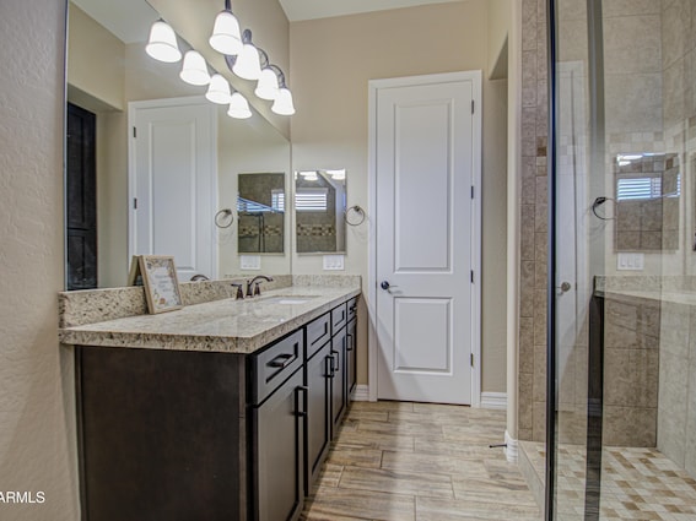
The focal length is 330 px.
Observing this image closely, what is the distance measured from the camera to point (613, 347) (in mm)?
1546

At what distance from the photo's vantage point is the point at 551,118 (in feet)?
4.63

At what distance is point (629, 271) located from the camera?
158 centimetres

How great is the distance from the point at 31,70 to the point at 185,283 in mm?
933

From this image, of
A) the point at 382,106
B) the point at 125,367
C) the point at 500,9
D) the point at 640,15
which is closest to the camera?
the point at 125,367

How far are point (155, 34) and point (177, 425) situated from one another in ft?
4.88

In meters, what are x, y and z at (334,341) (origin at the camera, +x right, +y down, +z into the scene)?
(-0.08, 0.46, 1.90)

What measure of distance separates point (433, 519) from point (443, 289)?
4.86 feet

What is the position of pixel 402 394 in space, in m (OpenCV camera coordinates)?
(0.43, 1.06, 2.62)

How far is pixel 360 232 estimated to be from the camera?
269 cm

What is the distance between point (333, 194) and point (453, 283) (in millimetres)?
1183

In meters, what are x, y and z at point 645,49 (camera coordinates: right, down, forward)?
(1.47, -1.05, 1.64)

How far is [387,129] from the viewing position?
104 inches

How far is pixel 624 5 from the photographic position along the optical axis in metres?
1.60

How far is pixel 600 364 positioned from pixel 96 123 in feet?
7.22

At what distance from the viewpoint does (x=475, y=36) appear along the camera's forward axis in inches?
98.6

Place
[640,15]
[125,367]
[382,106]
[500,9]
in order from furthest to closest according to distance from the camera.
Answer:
[382,106]
[500,9]
[640,15]
[125,367]

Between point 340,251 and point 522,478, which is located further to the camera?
point 340,251

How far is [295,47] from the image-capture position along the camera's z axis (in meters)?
2.79

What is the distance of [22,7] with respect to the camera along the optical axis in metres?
0.91

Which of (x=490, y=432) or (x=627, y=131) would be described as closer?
(x=627, y=131)

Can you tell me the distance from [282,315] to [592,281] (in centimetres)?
129

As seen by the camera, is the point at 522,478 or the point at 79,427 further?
the point at 522,478
